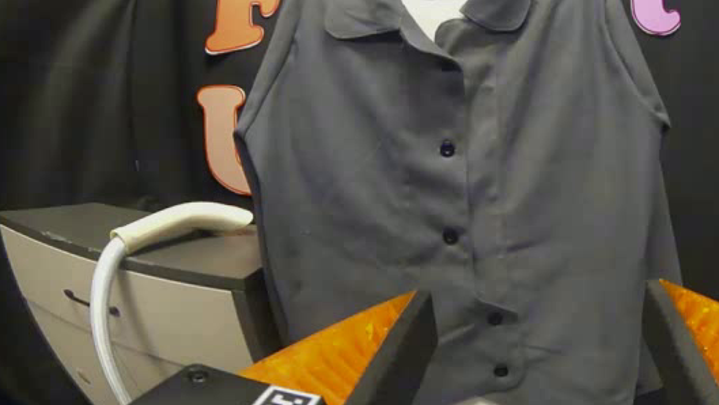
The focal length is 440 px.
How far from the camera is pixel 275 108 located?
18.14 inches

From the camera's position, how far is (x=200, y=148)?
1.21 meters

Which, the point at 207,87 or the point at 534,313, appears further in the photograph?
the point at 207,87

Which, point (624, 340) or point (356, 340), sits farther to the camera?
point (624, 340)

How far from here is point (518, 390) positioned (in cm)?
43.1

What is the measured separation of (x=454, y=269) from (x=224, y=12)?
3.494 ft

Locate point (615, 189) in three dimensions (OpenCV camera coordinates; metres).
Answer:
(0.239, -0.007, 0.372)

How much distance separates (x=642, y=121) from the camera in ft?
1.15

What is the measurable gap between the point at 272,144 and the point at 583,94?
32.4cm

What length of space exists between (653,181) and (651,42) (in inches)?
32.75

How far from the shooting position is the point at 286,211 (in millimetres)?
458

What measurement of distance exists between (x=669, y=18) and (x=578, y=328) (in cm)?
103.5

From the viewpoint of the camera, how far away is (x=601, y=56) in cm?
37.8

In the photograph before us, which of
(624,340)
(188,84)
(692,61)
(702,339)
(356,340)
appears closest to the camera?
(702,339)

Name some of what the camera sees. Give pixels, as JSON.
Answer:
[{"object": "cabinet", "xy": [169, 299]}]

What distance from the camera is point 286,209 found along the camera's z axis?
45.8 centimetres

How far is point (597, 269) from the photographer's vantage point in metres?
0.39

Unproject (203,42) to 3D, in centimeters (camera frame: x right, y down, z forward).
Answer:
(-47.7, -46.0, 113.9)
